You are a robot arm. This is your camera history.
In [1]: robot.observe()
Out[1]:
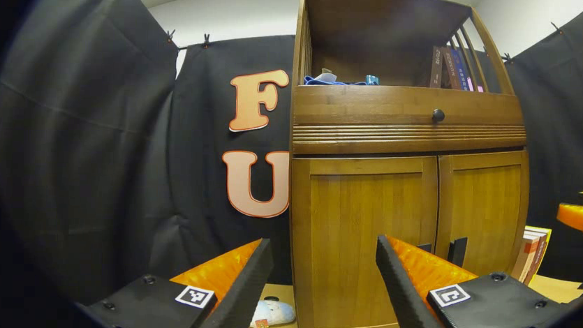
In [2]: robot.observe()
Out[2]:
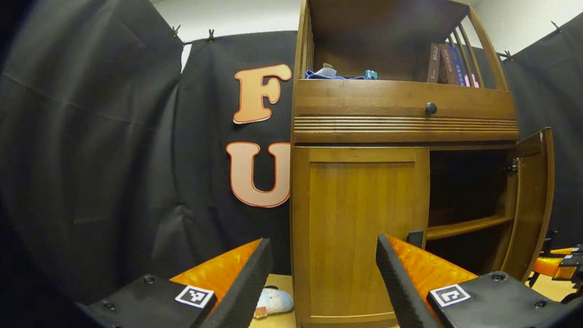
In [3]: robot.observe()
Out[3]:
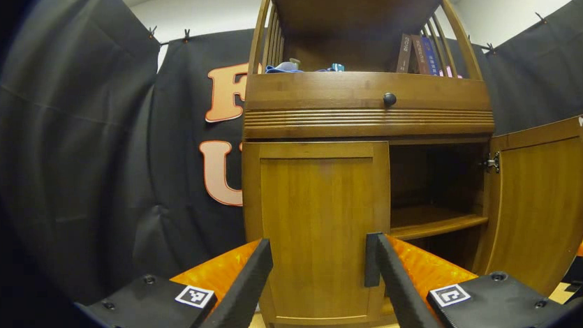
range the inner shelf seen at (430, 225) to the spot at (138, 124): 114.2 centimetres
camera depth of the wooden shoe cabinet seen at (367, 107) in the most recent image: 38.9 centimetres
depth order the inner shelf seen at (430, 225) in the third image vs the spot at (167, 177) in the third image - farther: the spot at (167, 177) in the third image
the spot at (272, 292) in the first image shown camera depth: 81.7 centimetres
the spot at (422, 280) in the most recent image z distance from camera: 8.4 centimetres
